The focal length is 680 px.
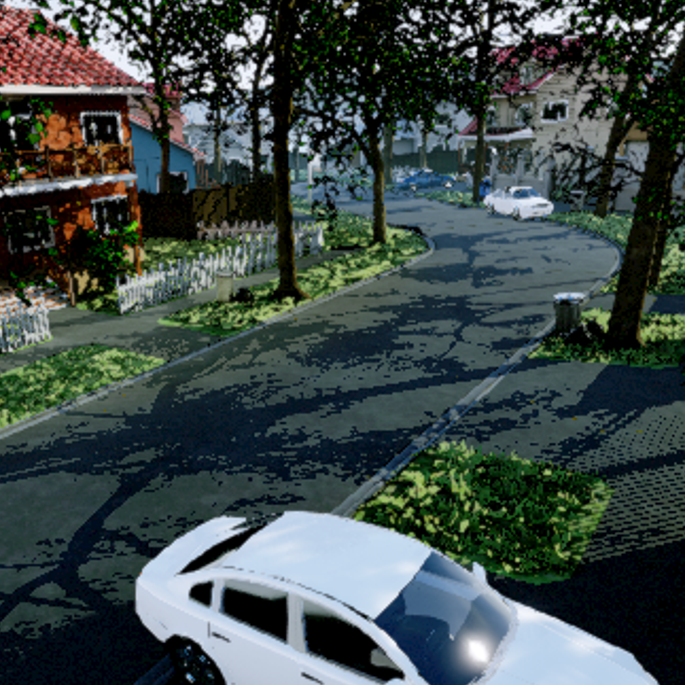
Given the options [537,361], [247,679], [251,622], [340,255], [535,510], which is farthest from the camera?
[340,255]

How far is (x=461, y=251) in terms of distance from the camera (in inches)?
1167

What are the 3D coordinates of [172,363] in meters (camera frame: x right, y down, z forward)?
(-4.11, 0.51, 15.99)

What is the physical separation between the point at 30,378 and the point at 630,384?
40.9ft

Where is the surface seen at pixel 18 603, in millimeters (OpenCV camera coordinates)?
(-3792, 3059, 7173)

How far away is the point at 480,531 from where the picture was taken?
8.82m

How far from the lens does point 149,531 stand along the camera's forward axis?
8782 mm

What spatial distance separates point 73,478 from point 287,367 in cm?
630

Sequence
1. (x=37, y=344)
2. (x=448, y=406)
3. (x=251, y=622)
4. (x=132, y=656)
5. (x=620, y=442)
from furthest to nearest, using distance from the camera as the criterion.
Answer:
1. (x=37, y=344)
2. (x=448, y=406)
3. (x=620, y=442)
4. (x=132, y=656)
5. (x=251, y=622)

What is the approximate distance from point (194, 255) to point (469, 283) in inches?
471

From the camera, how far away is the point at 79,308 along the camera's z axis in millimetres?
20767

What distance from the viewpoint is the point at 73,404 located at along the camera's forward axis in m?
13.4

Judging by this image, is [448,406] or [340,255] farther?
[340,255]

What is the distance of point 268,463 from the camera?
10.8 metres

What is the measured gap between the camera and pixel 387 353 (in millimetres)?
16483

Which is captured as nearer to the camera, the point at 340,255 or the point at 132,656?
the point at 132,656

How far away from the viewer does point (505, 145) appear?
54.6m

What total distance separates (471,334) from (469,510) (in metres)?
9.07

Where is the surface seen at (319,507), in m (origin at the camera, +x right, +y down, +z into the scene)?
(-0.35, 2.36, 9.56)

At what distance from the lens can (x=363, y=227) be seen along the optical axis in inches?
1400

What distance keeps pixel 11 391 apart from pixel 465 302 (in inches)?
515

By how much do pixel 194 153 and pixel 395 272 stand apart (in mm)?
23696

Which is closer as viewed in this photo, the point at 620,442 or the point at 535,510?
the point at 535,510
